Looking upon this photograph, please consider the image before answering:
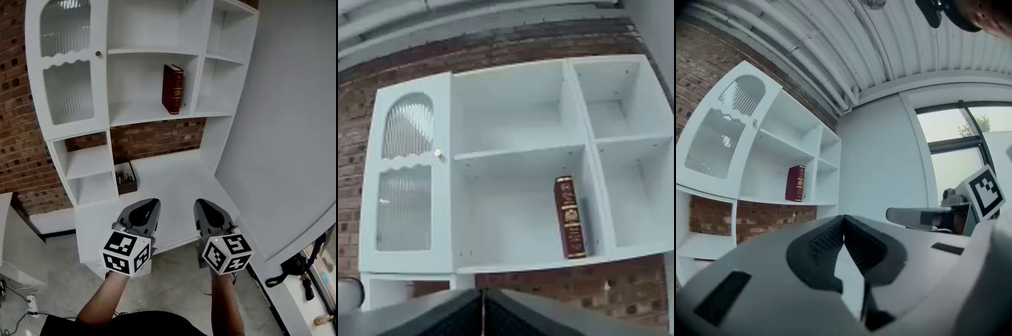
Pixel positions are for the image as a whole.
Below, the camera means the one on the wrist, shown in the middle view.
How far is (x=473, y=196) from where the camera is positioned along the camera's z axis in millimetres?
855

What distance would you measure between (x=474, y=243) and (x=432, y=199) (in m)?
0.275

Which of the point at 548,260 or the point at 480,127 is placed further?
the point at 480,127

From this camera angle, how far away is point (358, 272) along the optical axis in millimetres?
853

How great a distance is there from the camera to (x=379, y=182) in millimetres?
637

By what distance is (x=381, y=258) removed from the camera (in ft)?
1.818

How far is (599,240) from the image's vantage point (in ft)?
1.864

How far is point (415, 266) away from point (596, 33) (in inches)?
57.15

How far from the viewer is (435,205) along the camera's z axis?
0.590m

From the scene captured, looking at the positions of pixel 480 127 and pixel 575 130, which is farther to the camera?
pixel 480 127

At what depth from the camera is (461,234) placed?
2.095 ft

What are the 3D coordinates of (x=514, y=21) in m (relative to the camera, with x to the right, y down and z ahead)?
(0.065, -0.902, 1.282)

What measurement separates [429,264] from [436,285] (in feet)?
1.107

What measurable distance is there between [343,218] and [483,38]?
4.168 ft

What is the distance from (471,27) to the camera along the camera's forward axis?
130.6cm

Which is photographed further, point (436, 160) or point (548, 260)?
point (548, 260)

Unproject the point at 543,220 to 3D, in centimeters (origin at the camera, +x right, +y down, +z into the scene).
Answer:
(13.6, 18.8, 79.7)
